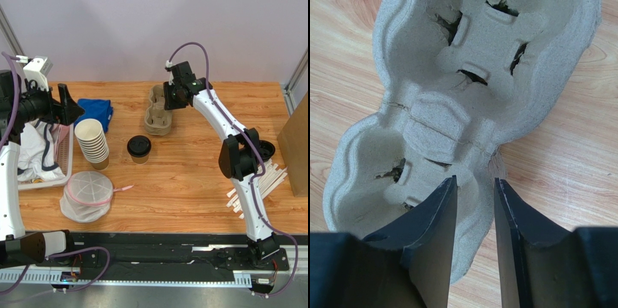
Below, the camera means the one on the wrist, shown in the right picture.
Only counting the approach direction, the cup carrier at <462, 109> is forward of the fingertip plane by 3.1 centimetres.
